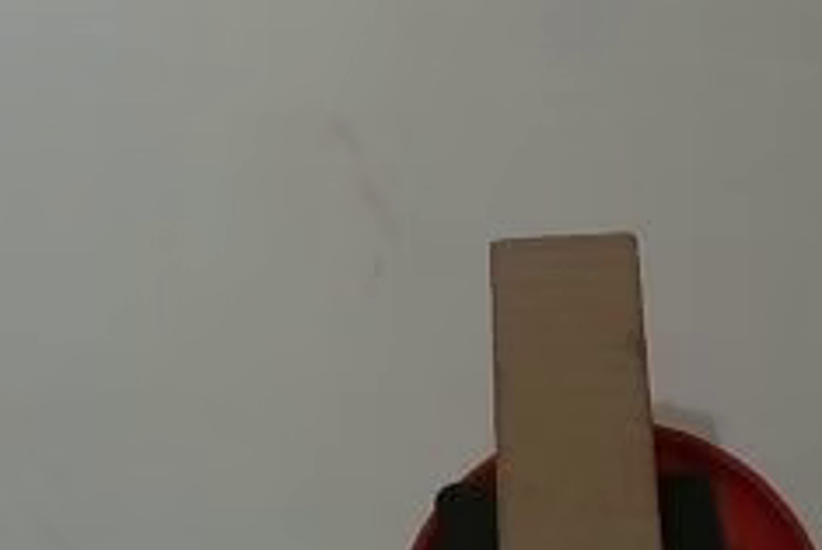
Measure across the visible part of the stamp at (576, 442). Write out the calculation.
True size ≈ 1.9 cm
Endpoints: (494, 447), (651, 439)
Size in the image = √((651 − 494)² + (447 − 439)²) = 157 px
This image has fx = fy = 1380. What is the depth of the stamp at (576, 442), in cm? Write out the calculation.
Depth = focal length × true size ÷ size in the image = 1380 × 1.9 ÷ 157 = 16.7 cm
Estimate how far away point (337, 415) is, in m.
0.235
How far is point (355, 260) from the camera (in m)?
0.250
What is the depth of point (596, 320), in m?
0.168
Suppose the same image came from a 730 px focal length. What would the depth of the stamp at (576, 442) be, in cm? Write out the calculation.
Depth = focal length × true size ÷ size in the image = 730 × 1.9 ÷ 157 = 8.8 cm
